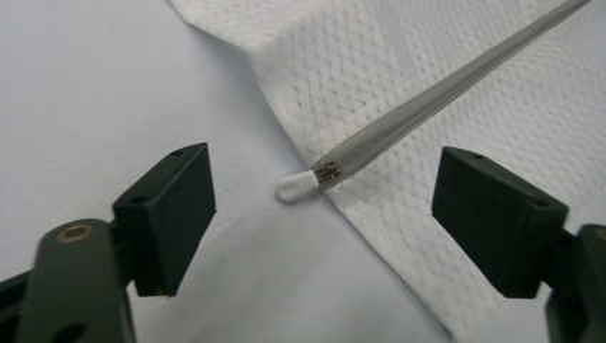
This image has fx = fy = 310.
more remote of point x=110, y=47 and point x=260, y=207 = Point x=110, y=47
camera-to-point x=483, y=90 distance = 177 millimeters
lens-to-point x=346, y=110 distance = 161 millimeters
true distance point x=110, y=47 to point x=163, y=22 = 32 millimeters
3D distance between point x=25, y=219 and point x=305, y=109 = 128 millimeters
further back: point x=163, y=22 or point x=25, y=219 = Point x=163, y=22
